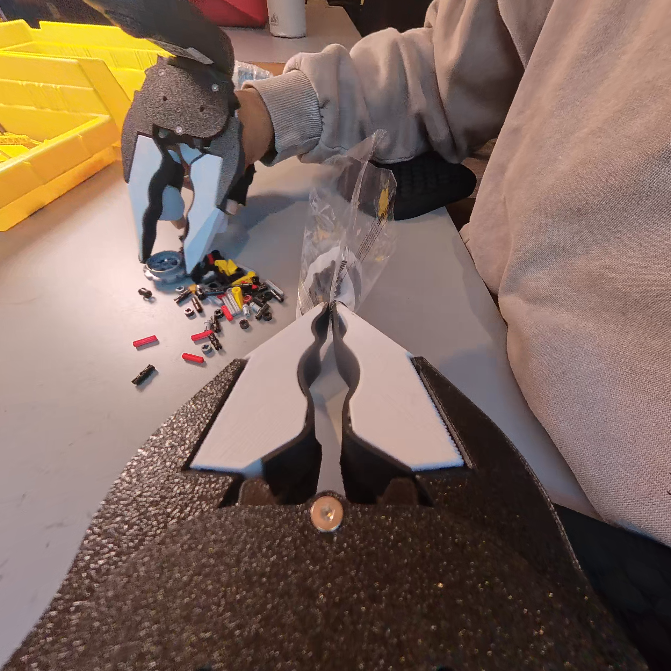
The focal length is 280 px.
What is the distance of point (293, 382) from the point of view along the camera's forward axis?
8.7cm

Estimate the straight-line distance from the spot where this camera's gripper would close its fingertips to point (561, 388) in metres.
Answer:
0.153

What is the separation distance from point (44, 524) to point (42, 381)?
9.7 centimetres

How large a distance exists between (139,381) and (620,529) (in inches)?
11.52

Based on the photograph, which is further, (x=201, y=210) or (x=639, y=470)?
(x=201, y=210)

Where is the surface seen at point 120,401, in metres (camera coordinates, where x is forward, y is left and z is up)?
(0.191, 0.146, -0.044)

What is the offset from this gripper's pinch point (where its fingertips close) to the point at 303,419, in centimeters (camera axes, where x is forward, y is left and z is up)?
(-7.8, 0.9, -3.7)

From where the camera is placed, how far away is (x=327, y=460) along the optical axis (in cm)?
17.2

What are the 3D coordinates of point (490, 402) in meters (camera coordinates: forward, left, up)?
(0.199, -0.110, -0.047)

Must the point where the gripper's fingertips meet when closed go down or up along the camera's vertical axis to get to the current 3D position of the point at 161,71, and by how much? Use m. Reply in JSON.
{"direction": "up", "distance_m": 0.195}

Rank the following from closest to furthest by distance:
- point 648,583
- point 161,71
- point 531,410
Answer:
1. point 648,583
2. point 531,410
3. point 161,71

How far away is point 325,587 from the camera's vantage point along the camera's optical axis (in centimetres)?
4.3

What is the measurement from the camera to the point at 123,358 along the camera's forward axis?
0.689ft

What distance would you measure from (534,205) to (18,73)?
0.596 metres

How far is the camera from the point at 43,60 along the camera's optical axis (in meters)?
0.331

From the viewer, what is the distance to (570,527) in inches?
5.51

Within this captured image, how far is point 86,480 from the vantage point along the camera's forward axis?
161 millimetres

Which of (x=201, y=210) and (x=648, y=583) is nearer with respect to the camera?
(x=648, y=583)

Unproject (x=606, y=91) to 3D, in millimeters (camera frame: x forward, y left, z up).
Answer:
(161, -155, 140)

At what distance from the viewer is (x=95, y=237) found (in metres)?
0.296

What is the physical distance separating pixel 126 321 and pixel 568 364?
1.066 ft

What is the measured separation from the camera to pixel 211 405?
7.9 cm

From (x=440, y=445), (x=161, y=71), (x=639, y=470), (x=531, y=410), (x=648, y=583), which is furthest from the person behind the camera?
(x=161, y=71)

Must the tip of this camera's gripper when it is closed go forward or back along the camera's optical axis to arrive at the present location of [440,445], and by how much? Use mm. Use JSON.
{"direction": "back", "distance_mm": 84}

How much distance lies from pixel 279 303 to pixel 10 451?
193mm

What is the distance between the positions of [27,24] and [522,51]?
2.526ft

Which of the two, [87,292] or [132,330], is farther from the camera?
[87,292]
